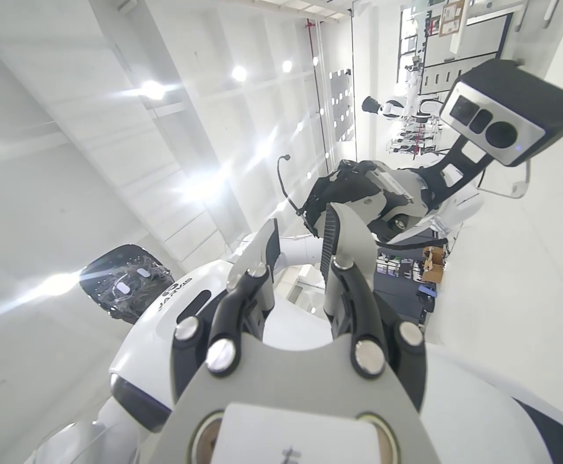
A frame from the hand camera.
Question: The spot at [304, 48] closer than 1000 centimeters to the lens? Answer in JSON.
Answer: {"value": true}

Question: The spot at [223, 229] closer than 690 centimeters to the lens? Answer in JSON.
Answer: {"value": true}

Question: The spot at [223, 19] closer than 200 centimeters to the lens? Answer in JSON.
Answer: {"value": false}

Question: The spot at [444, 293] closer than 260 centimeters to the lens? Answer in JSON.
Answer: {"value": false}

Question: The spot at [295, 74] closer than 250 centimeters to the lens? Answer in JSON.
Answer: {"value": false}

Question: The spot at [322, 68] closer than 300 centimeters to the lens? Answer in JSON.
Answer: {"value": false}

